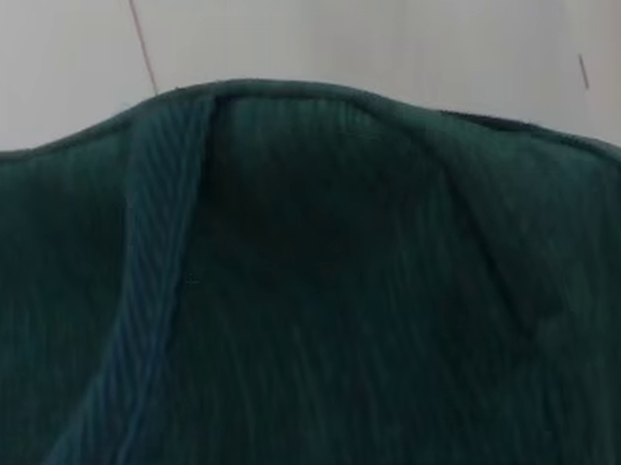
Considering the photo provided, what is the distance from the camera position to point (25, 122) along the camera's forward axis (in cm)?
57.3

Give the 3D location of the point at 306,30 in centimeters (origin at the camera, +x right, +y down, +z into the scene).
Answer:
(-0.3, -14.2, 79.6)

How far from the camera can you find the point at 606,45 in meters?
1.32

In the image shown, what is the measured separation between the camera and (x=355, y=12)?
853mm

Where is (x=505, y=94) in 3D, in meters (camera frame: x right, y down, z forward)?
(0.183, -0.130, 1.066)

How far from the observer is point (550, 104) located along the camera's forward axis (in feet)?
3.79

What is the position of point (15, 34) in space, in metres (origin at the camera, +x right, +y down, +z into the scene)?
(-0.149, -0.100, 0.574)

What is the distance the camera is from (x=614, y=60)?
1.34 meters

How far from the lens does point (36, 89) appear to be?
58.1cm

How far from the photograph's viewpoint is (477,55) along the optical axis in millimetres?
1025

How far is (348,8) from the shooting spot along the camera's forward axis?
2.777ft

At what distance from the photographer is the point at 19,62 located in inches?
22.57
